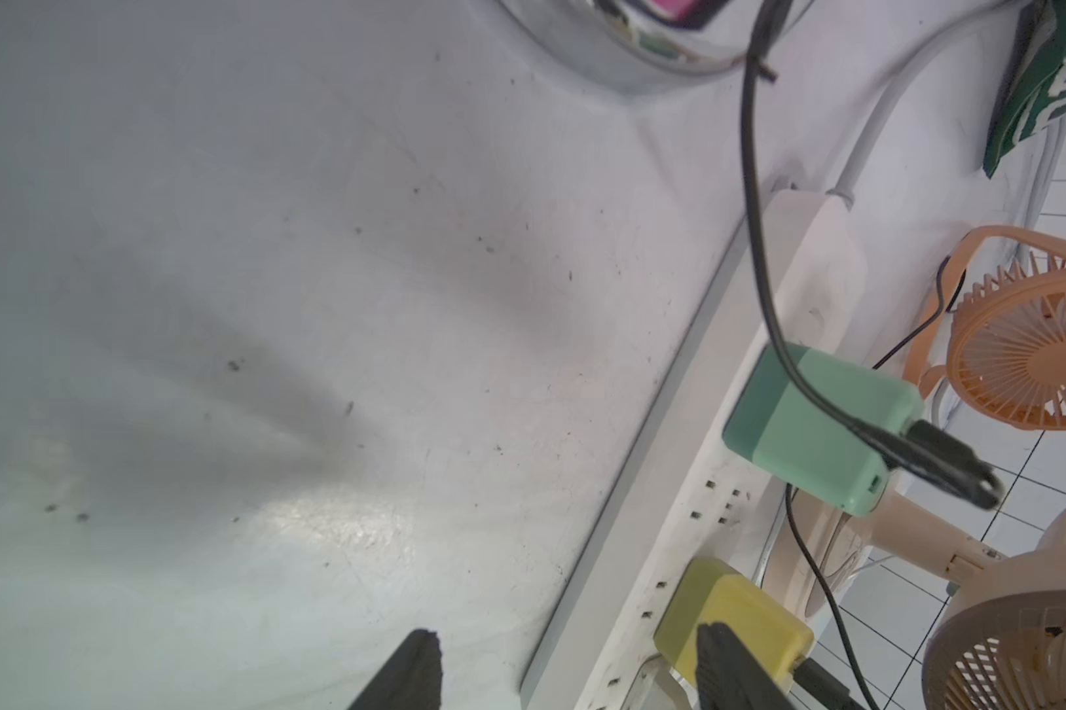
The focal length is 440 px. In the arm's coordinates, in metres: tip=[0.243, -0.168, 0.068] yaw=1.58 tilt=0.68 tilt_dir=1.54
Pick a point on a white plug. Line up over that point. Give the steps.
White plug: pixel (650, 694)
Where the gripper would land: (432, 505)
Offset right in the picture ≈ 0.077 m
Offset up in the picture ≈ -0.126 m
Picture right, in the arm's axes = (cos(yaw), sin(yaw)) = (cos(1.58), sin(1.58)) = (-0.009, 1.000)
Picture up, in the arm's axes = (-sin(yaw), cos(yaw)) = (-1.000, -0.009)
Move = offset right × picture right + offset up × picture up = 0.077 × (-0.009, 1.000) + (-0.126) × (-1.000, -0.009) = (0.125, 0.078) m
Target = tip + move = (0.243, -0.168) + (0.125, 0.078) = (0.368, -0.090) m
Length of the move = √(0.125² + 0.078²) = 0.147 m
Lined up before moving (within 0.02 m)? 0.147 ≥ 0.02, so no
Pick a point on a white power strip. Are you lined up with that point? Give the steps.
White power strip: pixel (684, 502)
Where the gripper would land: (432, 505)
Offset right in the picture ≈ 0.089 m
Offset up in the picture ≈ -0.027 m
Picture right, in the arm's axes = (cos(yaw), sin(yaw)) = (cos(1.58), sin(1.58)) = (-0.009, 1.000)
Picture up, in the arm's axes = (-sin(yaw), cos(yaw)) = (-1.000, -0.009)
Move = offset right × picture right + offset up × picture up = 0.089 × (-0.009, 1.000) + (-0.027) × (-1.000, -0.009) = (0.026, 0.089) m
Target = tip + move = (0.243, -0.168) + (0.026, 0.089) = (0.269, -0.079) m
Length of the move = √(0.026² + 0.089²) = 0.093 m
Lined up (within 0.02 m)? 0.093 ≥ 0.02, so no
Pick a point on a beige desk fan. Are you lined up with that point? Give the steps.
Beige desk fan: pixel (1053, 686)
Where the gripper would land: (432, 505)
Offset right in the picture ≈ 0.286 m
Offset up in the picture ≈ -0.174 m
Picture right, in the arm's axes = (cos(yaw), sin(yaw)) = (cos(1.58), sin(1.58)) = (-0.009, 1.000)
Picture up, in the arm's axes = (-sin(yaw), cos(yaw)) = (-1.000, -0.009)
Move = offset right × picture right + offset up × picture up = 0.286 × (-0.009, 1.000) + (-0.174) × (-1.000, -0.009) = (0.171, 0.288) m
Target = tip + move = (0.243, -0.168) + (0.171, 0.288) = (0.414, 0.120) m
Length of the move = √(0.171² + 0.288²) = 0.335 m
Lined up (within 0.02 m)? 0.335 ≥ 0.02, so no
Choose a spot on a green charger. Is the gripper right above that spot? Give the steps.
Green charger: pixel (814, 429)
Where the gripper would land: (432, 505)
Offset right in the picture ≈ 0.121 m
Offset up in the picture ≈ 0.004 m
Picture right, in the arm's axes = (cos(yaw), sin(yaw)) = (cos(1.58), sin(1.58)) = (-0.009, 1.000)
Picture up, in the arm's axes = (-sin(yaw), cos(yaw)) = (-1.000, -0.009)
Move = offset right × picture right + offset up × picture up = 0.121 × (-0.009, 1.000) + 0.004 × (-1.000, -0.009) = (-0.005, 0.121) m
Target = tip + move = (0.243, -0.168) + (-0.005, 0.121) = (0.238, -0.047) m
Length of the move = √((-0.005)² + 0.121²) = 0.121 m
Lined up (within 0.02 m)? 0.121 ≥ 0.02, so no
